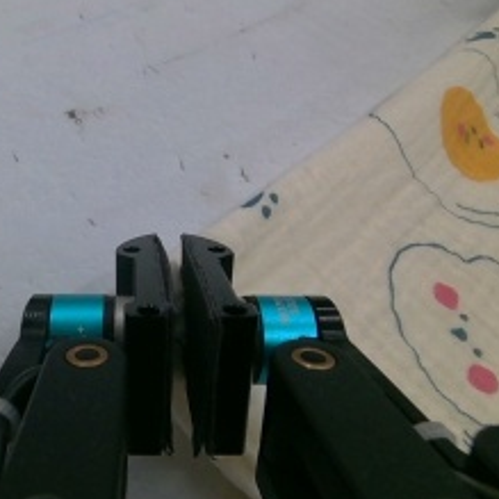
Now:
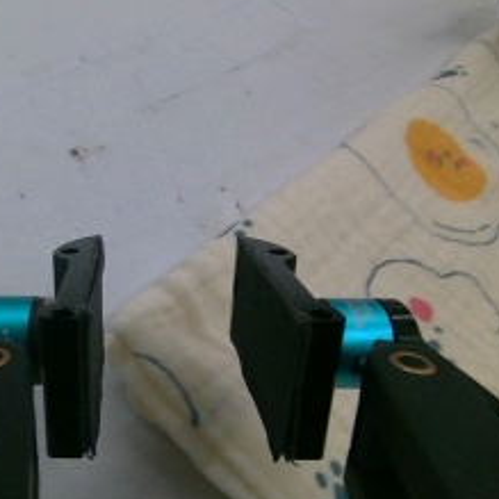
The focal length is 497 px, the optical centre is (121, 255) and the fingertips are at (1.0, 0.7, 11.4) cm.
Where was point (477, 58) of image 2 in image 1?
out of view
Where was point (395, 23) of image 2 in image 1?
out of view
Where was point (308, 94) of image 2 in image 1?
[319, 60]
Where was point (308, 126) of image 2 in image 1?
[320, 93]
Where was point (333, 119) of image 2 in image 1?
[346, 86]
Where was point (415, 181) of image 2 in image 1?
[441, 159]
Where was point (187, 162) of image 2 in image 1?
[190, 127]
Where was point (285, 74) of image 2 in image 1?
[295, 37]
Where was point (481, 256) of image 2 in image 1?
out of view
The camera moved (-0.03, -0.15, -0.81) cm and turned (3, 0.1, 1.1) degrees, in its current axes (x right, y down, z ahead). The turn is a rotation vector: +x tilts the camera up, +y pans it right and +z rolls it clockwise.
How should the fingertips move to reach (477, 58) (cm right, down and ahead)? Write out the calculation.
In image 1: out of view, so can't triangulate
Depth ≈ 23.7 cm
Right of the camera ≈ 17.2 cm
Down from the camera ≈ -9.5 cm
Offset = (right, down, depth) − fingertips = (17.2, -9.5, 23.7) − (1.0, 0.7, 11.4) = (16.2, -10.2, 12.3) cm
Between the fingers? no
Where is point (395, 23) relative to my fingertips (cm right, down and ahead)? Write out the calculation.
In image 1: out of view, so can't triangulate
Depth ≈ 27.6 cm
Right of the camera ≈ 15.4 cm
Down from the camera ≈ -13.0 cm
Offset = (right, down, depth) − fingertips = (15.4, -13.0, 27.6) − (1.0, 0.7, 11.4) = (14.4, -13.7, 16.2) cm
Between the fingers? no
